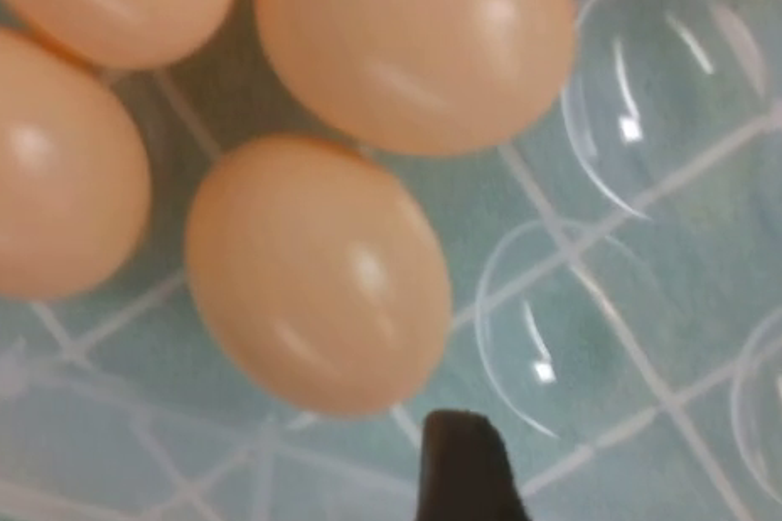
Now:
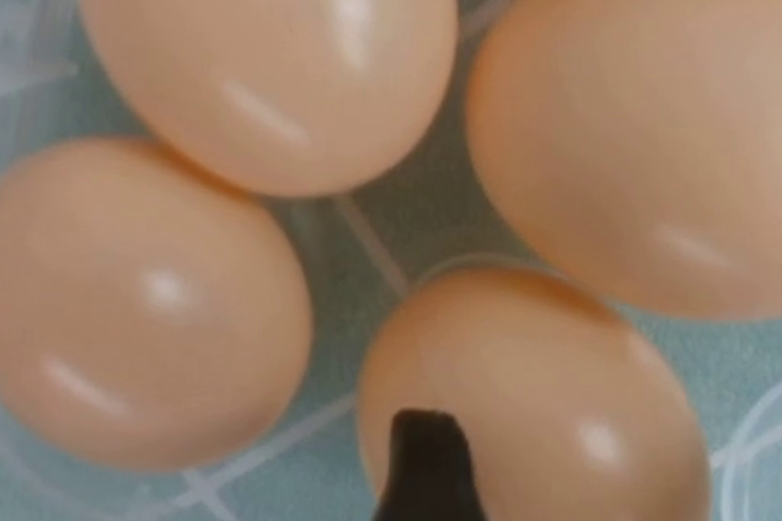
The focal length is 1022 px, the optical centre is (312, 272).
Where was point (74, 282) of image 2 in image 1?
out of view
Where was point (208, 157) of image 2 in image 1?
[63, 35]
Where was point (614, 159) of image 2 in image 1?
[351, 32]
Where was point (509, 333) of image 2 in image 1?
[294, 174]
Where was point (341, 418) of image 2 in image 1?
[184, 281]
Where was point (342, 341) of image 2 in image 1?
[183, 216]
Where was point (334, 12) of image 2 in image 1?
out of view
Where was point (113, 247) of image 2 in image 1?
out of view
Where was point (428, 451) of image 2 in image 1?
on the gripper
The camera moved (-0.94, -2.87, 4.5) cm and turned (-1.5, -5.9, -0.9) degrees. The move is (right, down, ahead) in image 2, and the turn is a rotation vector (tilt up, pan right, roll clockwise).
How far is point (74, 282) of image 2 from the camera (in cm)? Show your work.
Same point in image 1: out of view, so can't triangulate
Estimated depth ≈ 12.2 cm
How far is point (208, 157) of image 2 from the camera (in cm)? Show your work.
Same point in image 1: (63, 35)
Lens distortion: small
Corrected for the turn = (63, 35) rotated by (1.5, 5.9, 0.9) degrees = (175, 8)
Parallax in y = 8 − 157 = -149 px
Pixels from centre = 8 − 272 = -264 px
Depth = (focal length × move down − pixels from centre × move ahead) / parallax = (1022 × (-2.87) − (-264) × 4.5) / (-149) = (-2933.14 − (-1188)) / (-149) = -1745.14 / (-149) = 11.7 cm
